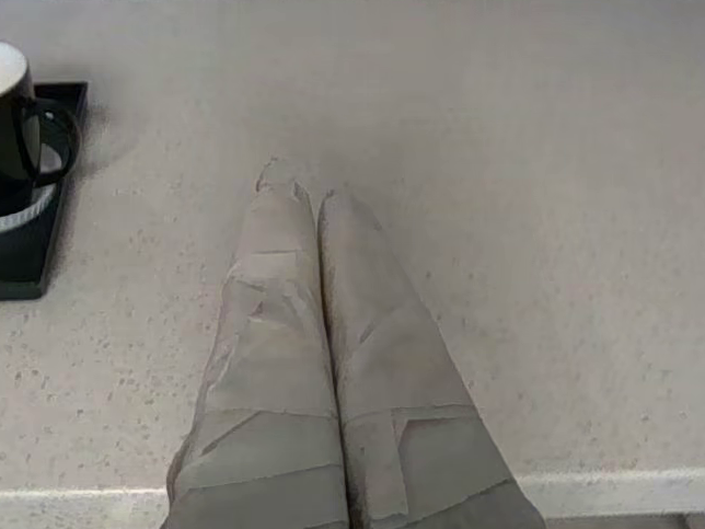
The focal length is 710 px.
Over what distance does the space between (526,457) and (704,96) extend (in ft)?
1.31

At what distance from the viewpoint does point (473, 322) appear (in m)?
0.41

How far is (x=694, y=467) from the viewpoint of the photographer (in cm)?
35.9

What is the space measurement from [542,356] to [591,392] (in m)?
0.03

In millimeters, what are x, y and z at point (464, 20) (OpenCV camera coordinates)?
(104, -231, 688)

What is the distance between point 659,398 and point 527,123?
25.0cm

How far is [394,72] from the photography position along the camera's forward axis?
0.60 m

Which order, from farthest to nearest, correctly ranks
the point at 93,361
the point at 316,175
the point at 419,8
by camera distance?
the point at 419,8, the point at 316,175, the point at 93,361

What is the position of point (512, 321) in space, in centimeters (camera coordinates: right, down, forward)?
(8.8, 3.2, 41.1)

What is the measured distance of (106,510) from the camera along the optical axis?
1.038ft

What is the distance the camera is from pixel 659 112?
1.936ft

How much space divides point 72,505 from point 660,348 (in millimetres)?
317

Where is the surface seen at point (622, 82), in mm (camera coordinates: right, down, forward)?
(220, -150, 619)

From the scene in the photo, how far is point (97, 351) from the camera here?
36.3 centimetres

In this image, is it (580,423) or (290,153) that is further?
(290,153)

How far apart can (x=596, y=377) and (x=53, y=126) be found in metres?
0.37

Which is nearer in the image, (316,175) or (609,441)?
(609,441)

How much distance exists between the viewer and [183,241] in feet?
1.41

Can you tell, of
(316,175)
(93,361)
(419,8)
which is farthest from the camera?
(419,8)

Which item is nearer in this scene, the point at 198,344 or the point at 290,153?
the point at 198,344

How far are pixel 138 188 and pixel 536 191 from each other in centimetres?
27.0

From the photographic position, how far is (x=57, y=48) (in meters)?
0.58

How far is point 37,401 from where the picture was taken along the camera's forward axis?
0.34m
